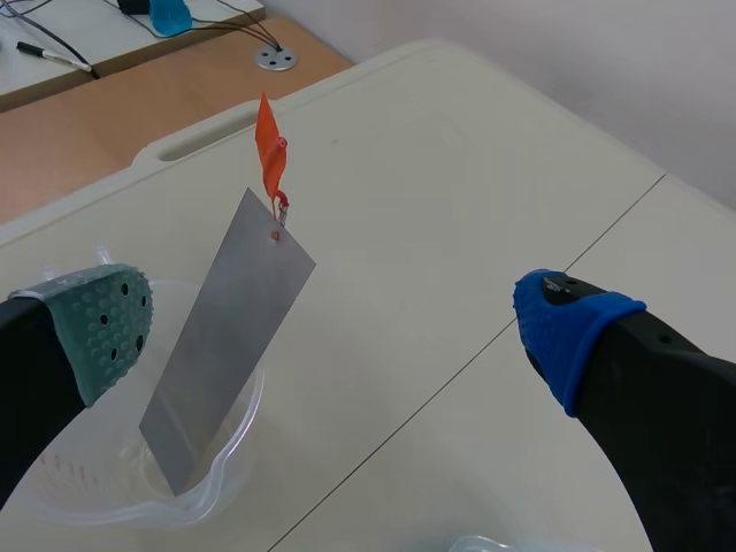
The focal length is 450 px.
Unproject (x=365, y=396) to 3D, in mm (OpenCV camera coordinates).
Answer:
(-6, 71, 261)

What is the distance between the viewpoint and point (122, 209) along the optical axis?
0.311 m

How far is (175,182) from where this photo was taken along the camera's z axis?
0.328m

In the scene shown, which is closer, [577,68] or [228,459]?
[228,459]

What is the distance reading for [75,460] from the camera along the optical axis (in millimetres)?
232

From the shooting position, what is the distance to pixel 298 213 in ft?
1.080

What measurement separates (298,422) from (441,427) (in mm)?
81

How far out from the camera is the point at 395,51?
1.459 ft

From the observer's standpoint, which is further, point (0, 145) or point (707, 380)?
point (0, 145)

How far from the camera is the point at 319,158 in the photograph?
35.9cm

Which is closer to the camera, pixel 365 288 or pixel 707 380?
pixel 707 380

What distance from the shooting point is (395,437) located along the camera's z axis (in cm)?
25.0

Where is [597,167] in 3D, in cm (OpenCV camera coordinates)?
(19.1, -9.1, 38.4)

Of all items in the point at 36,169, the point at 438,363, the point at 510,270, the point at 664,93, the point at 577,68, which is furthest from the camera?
the point at 36,169

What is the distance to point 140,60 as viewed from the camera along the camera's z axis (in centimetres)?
76.4

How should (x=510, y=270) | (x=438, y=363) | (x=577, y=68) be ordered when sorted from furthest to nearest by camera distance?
(x=577, y=68) → (x=510, y=270) → (x=438, y=363)

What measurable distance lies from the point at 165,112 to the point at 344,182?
49.6 centimetres

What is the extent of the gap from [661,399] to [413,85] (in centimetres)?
40.1

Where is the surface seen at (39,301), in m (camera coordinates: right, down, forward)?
(-0.060, 0.005, 0.079)

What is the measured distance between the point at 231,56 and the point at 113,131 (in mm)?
251

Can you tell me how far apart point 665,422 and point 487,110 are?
388mm

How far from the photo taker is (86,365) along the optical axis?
0.298 feet
